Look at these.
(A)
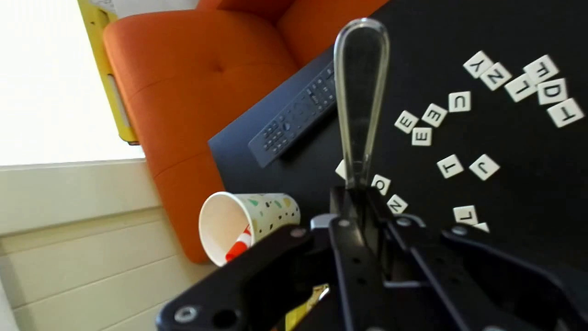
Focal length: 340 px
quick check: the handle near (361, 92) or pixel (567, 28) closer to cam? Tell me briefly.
The handle near (361, 92), by the look of it.
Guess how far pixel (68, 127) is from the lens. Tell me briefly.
Its depth is about 68.8 cm.
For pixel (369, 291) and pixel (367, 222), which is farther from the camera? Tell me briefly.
The more distant is pixel (367, 222).
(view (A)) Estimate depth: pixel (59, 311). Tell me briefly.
It's 53.5 cm away.
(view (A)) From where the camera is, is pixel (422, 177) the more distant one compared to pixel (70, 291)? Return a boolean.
False
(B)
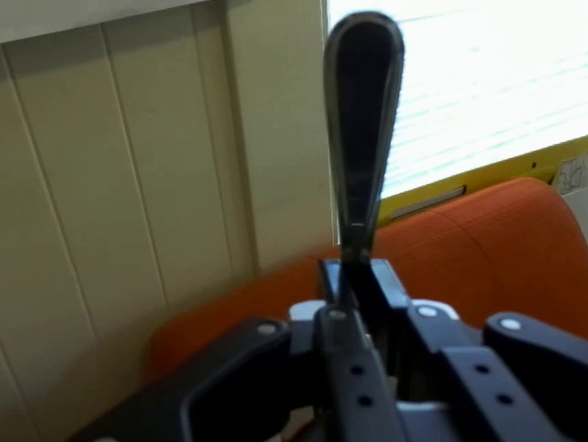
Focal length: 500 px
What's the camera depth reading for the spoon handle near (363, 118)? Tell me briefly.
Its depth is about 14.7 cm.
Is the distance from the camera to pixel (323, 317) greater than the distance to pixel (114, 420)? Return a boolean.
True
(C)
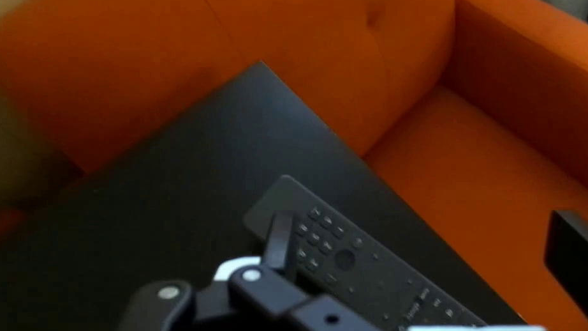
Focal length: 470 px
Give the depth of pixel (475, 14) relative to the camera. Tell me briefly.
I'd estimate 76.2 cm.
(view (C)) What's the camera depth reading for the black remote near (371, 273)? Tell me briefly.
Somewhere near 28.3 cm.
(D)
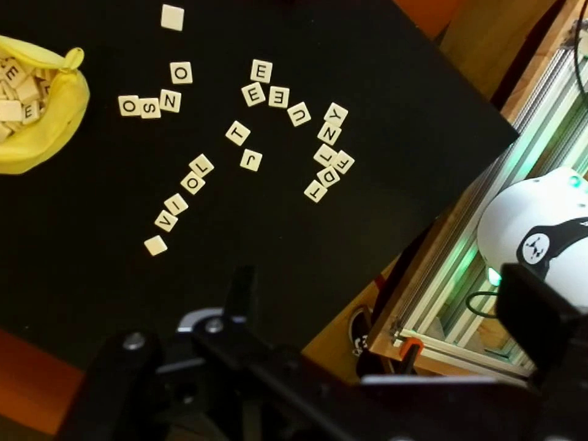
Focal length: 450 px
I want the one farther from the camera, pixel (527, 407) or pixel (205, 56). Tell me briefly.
Pixel (205, 56) lies farther out.
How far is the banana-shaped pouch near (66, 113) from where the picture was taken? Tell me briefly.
Close to 40.8 cm.
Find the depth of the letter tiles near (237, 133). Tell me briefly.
The camera is 44.8 cm from the letter tiles near (237, 133).
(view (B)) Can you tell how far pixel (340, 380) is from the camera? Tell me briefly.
9.4 cm or so.
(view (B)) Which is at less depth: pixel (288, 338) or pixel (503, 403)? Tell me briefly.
Pixel (503, 403), I think.
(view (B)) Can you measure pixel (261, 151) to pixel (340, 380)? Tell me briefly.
Straight line: 48.2 cm.
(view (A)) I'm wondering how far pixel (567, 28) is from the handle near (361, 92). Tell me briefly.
~24.1 cm
